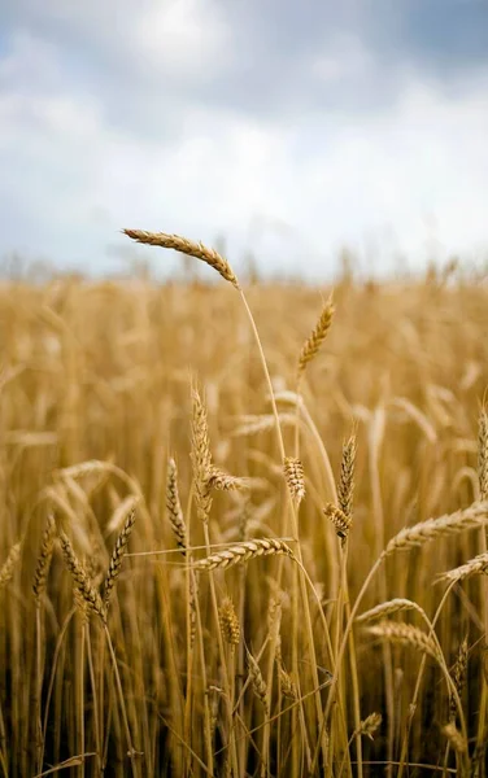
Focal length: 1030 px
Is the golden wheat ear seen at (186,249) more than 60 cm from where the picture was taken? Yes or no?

yes

